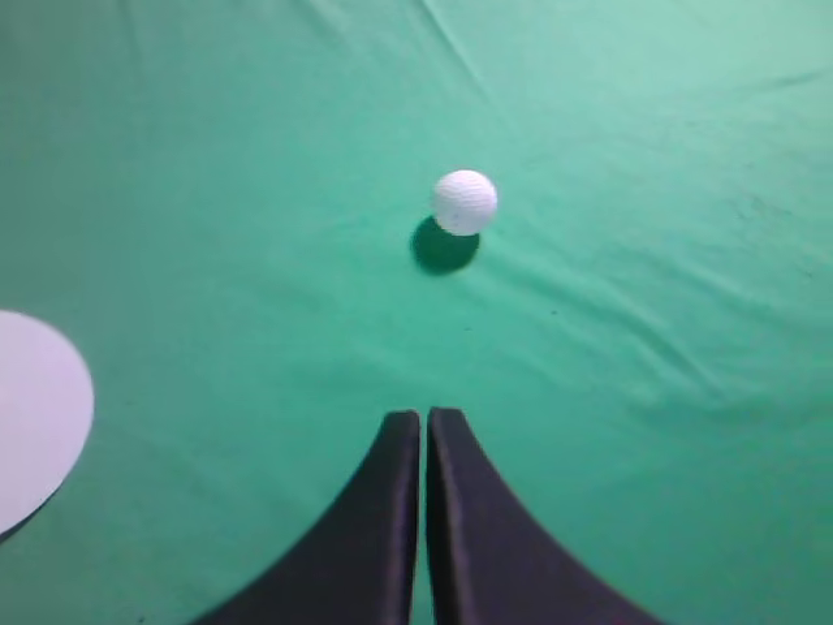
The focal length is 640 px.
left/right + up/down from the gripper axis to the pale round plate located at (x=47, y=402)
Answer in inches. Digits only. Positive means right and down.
-7.2, +3.6
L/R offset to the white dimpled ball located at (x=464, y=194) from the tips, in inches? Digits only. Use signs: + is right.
+0.9
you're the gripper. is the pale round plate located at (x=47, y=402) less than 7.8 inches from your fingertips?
No
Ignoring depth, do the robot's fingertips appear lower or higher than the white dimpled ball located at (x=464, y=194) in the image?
Lower
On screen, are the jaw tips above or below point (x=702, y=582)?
Above
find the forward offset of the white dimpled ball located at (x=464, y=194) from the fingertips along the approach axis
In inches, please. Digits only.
10.4
